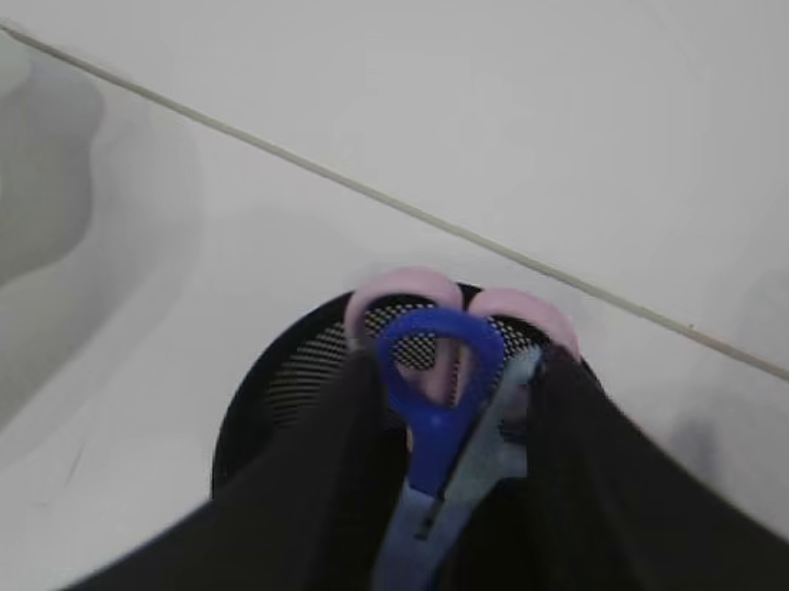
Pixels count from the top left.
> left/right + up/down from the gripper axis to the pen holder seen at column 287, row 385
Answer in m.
Left: 0.036 m, down: 0.023 m.
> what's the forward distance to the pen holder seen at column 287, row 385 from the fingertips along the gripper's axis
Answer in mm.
26 mm.
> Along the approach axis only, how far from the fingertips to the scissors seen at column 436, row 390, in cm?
2.2 cm.
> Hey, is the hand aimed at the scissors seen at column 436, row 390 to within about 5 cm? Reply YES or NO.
YES.
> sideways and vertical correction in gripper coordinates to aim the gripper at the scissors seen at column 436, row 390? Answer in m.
Left: 0.003 m, down: 0.022 m.
